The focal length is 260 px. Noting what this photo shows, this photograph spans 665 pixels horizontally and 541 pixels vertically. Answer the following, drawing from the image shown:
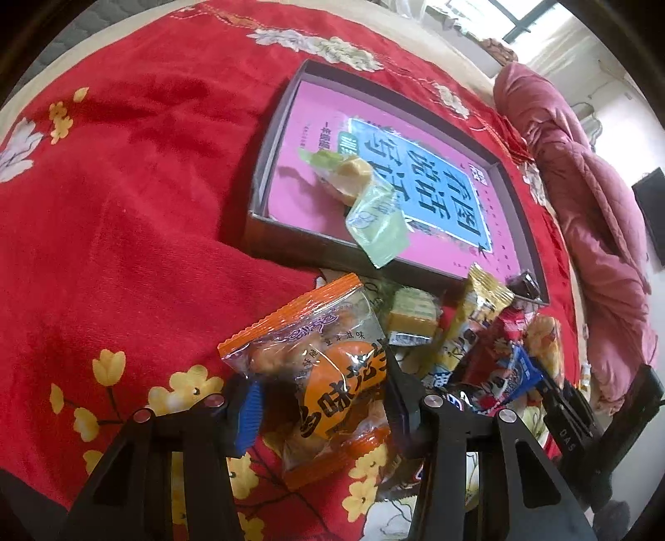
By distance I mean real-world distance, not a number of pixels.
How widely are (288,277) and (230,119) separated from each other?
0.444 feet

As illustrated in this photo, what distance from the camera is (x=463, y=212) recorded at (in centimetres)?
22.9

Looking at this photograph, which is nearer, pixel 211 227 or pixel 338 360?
pixel 338 360

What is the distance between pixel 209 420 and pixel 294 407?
0.045 meters

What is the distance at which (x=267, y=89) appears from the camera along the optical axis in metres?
0.182

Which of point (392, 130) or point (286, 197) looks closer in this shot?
point (286, 197)

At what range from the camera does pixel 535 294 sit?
0.653 ft

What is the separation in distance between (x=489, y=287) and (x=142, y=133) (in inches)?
10.58

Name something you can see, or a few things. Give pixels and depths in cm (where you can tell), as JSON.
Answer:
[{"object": "pink book", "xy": [324, 107], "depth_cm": 20.5}, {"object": "shallow brown box", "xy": [287, 245], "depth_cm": 12.5}, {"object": "red-and-blue packet", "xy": [503, 366], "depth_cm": 11.5}, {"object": "red floral bedspread", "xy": [125, 187], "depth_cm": 10.7}, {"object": "gold packet", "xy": [474, 316], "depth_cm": 13.2}, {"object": "orange-edged clear snack packet", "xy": [320, 375]}]

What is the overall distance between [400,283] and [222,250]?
103 mm

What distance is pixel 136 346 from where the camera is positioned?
0.091 meters

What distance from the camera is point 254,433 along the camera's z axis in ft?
0.259

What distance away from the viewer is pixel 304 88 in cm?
20.5

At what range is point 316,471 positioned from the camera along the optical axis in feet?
0.294

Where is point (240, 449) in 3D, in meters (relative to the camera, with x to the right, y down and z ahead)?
(-0.026, 0.050, 0.064)

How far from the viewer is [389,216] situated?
0.466ft

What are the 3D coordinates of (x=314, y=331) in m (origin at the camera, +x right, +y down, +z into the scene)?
(-0.005, 0.017, 0.097)
